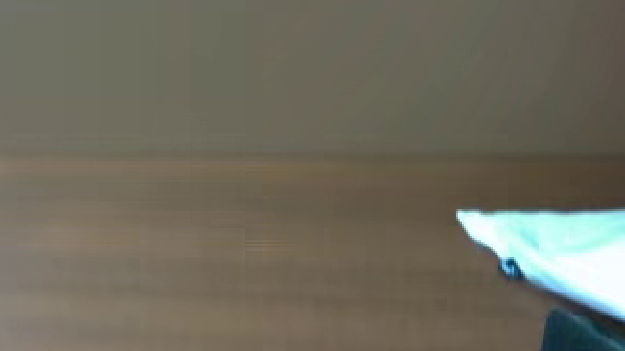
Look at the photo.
### Compare the point at [608, 280] with the point at [616, 8]: which one is closer to the camera?
point at [608, 280]

### What's the distance to the point at [578, 215] from the camera position? (in inches) Round it. Leave out the unit.
21

### Determine whether the point at [31, 213] is located at a distance greater than 10 in from the camera.
Yes.

### Estimate depth: the point at [445, 114]. (in inches) Round it. Leave out the unit.
25

### The point at [522, 315] is how far from the camera? (in inches) Round it. Leave out the unit.
17

### What's the depth to the point at [119, 223]? (in inches) Round it. Leave out the unit.
22

### Determine the distance from the point at [445, 114] to the point at [616, 8]. (in inches) Round it. Leave out the unit.
7

